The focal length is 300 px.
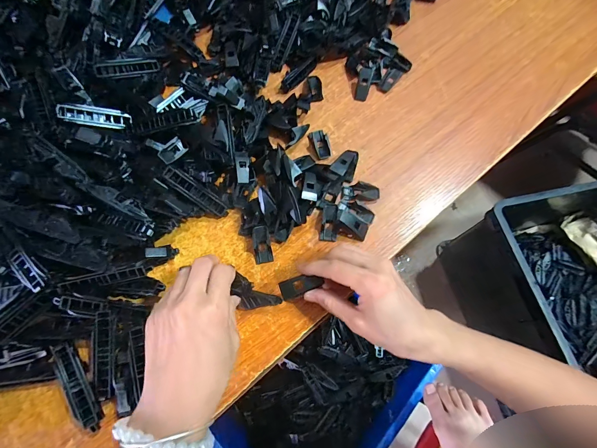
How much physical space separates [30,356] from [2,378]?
0.091 ft

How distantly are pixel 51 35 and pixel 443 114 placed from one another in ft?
1.64

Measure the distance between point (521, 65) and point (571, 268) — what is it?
67.5cm

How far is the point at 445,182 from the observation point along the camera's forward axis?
35.7 cm

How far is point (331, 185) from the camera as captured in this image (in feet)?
1.16

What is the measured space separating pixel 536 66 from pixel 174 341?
55.5 cm

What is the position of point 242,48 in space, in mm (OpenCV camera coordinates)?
(-77, -241, 413)

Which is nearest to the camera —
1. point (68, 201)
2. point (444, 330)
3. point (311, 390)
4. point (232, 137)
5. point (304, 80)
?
point (444, 330)

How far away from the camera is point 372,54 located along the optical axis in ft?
1.38

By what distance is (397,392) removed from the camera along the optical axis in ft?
1.89

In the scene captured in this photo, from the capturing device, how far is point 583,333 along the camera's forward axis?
77.1 centimetres

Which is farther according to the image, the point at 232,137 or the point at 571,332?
the point at 571,332

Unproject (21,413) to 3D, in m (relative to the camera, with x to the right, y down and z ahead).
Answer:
(-0.250, 0.172, 0.272)

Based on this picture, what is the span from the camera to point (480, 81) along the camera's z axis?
41.2 cm

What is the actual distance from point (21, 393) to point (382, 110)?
492 mm

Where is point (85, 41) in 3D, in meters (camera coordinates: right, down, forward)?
(-0.271, -0.232, 0.382)

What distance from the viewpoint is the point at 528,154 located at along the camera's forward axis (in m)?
0.93

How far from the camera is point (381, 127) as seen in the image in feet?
1.27

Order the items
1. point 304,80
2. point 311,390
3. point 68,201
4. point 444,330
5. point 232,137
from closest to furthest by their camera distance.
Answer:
point 444,330 → point 68,201 → point 232,137 → point 304,80 → point 311,390

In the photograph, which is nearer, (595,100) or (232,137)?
(232,137)

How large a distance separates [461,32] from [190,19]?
1.314 ft

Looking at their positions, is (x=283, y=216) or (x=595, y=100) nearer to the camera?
(x=283, y=216)

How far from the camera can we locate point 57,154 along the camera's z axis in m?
0.31
